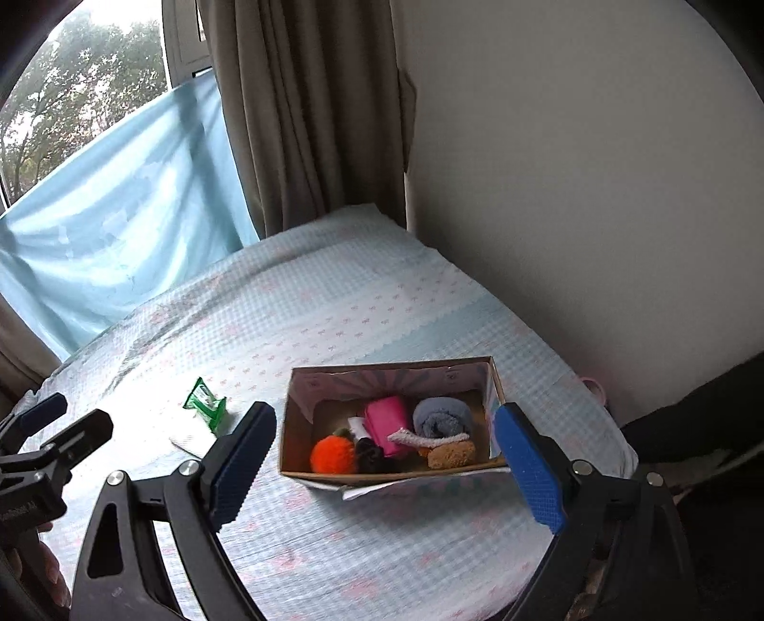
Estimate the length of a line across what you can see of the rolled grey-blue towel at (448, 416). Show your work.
True size ≈ 8.9 cm
Opposite edges: (412, 419), (472, 415)
Apparent size = √((472 - 412)² + (419 - 415)²) = 60 px
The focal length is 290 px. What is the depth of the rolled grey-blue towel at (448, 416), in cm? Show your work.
Distance = focal length × true size / apparent size = 290 × 8.9 / 60 = 43.0 cm
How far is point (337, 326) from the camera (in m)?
0.616
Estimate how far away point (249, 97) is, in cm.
54.3
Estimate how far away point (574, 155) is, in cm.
41.2
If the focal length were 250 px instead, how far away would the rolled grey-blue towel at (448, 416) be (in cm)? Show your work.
Distance = focal length × true size / apparent size = 250 × 8.9 / 60 = 37.1 cm
